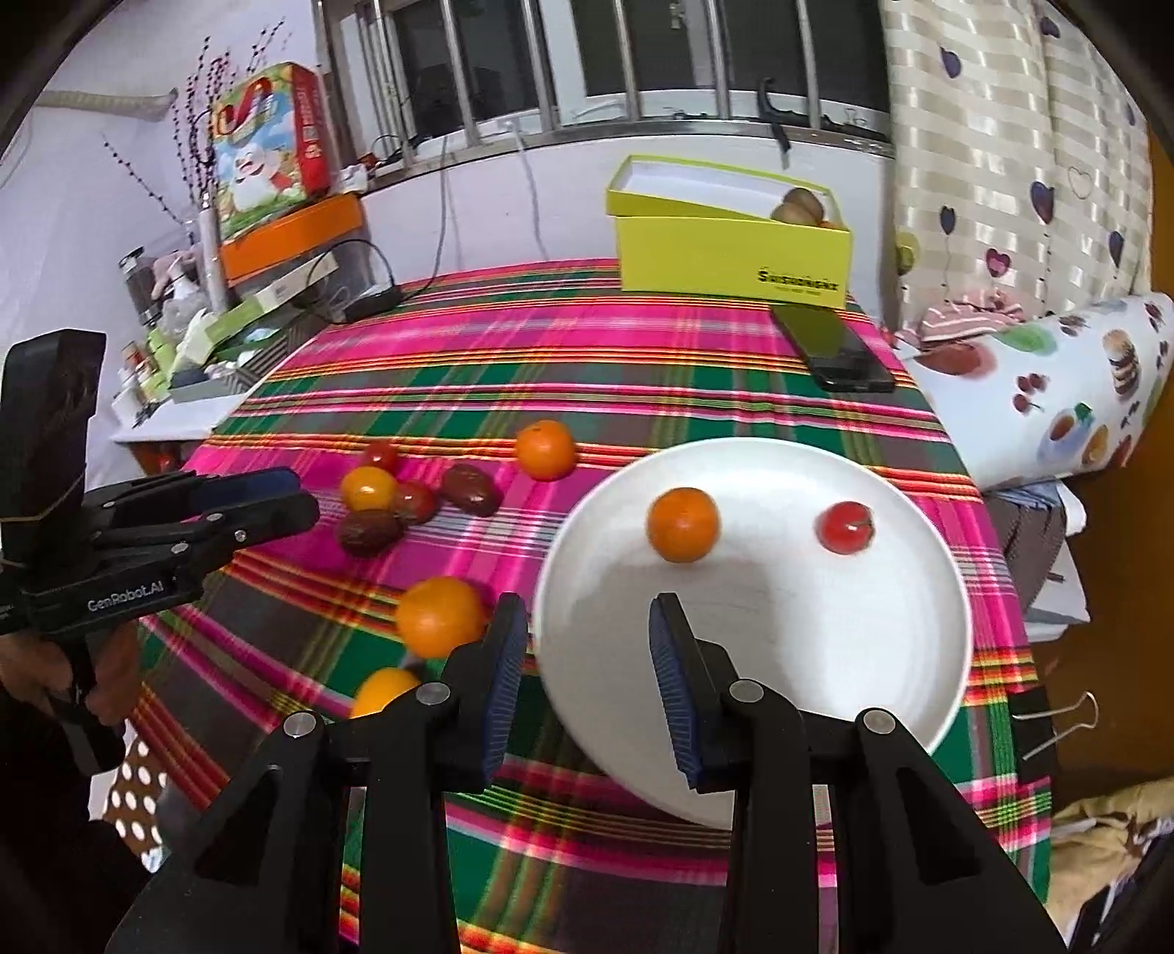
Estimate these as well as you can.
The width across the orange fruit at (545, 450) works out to 3.5 cm.
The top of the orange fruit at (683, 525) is 3.4 cm above the table.
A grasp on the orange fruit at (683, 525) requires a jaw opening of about 3.4 cm.
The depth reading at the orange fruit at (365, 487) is 25.3 cm.
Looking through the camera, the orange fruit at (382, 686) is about 15.7 cm away.
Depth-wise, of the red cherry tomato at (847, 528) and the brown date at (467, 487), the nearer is the red cherry tomato.
